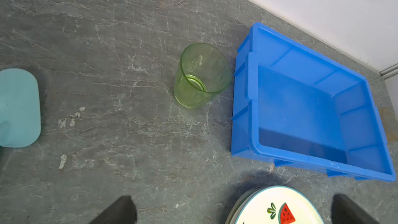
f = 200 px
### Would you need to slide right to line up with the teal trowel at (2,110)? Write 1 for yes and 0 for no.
0

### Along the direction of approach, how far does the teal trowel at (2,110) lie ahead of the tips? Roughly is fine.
about 6 in

